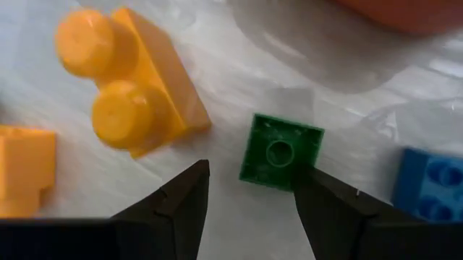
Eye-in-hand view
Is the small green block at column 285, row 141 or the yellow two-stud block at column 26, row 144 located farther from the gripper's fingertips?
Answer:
the yellow two-stud block
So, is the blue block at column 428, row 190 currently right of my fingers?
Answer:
yes
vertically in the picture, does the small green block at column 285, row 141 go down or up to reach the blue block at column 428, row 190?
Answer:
down
